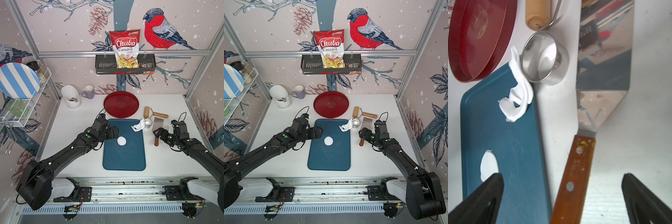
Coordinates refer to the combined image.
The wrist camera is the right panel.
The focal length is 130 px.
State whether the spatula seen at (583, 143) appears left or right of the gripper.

right

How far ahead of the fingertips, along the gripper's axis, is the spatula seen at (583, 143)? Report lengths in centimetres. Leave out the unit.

3.9

